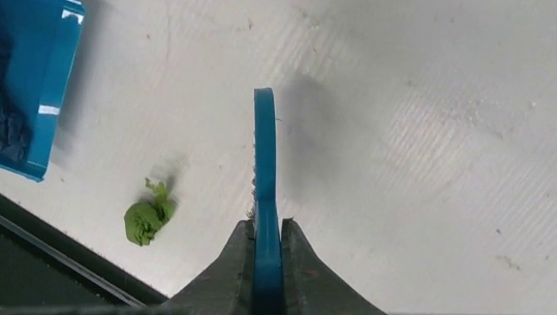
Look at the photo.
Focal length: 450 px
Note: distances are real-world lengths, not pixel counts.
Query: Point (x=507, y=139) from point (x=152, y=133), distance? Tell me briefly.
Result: About 24.1 cm, straight-line.
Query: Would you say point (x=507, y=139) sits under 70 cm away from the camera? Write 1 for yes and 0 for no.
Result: 1
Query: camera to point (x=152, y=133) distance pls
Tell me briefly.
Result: Roughly 32.2 cm from the viewpoint.
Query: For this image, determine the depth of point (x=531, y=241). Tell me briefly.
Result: Maybe 29.4 cm.
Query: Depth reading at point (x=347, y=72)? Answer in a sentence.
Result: I'd say 29.0 cm.
